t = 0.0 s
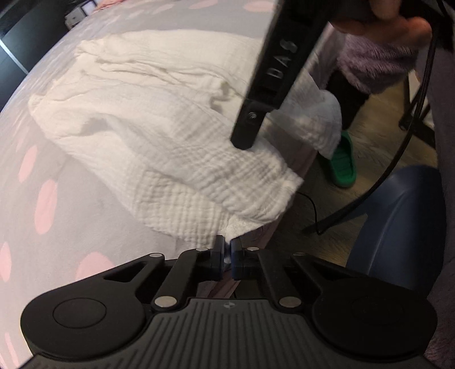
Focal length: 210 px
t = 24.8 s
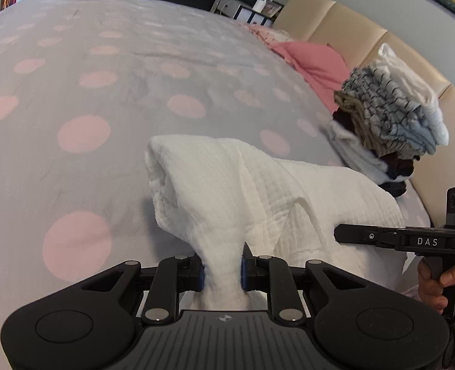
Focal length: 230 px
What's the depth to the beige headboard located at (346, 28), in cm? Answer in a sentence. In this image, the depth of the beige headboard located at (346, 28) is roughly 101.5 cm.
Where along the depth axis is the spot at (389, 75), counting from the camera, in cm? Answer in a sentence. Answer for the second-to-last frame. From the lens, the spot at (389, 75) is about 21.4 cm away.
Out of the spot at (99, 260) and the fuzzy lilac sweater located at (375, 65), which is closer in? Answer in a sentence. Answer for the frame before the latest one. For the spot at (99, 260) versus the fuzzy lilac sweater located at (375, 65), closer to the camera is the spot at (99, 260).
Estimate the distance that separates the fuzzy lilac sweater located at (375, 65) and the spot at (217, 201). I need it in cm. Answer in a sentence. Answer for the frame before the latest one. Measured point to point, the fuzzy lilac sweater located at (375, 65) and the spot at (217, 201) are 31.1 cm apart.
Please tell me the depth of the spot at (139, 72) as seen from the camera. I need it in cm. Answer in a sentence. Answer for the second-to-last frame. The spot at (139, 72) lies at roughly 22.8 cm from the camera.
